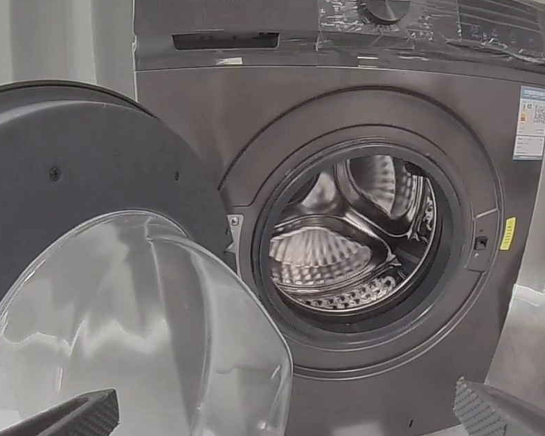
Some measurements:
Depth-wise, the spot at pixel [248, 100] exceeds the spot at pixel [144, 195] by 153 mm.
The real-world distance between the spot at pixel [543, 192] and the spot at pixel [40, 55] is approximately 1505 mm.
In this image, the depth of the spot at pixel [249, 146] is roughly 429 mm.
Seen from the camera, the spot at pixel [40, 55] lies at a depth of 686 mm.
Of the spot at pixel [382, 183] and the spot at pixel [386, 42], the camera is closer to the spot at pixel [386, 42].
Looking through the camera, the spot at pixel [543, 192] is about 1028 mm away.
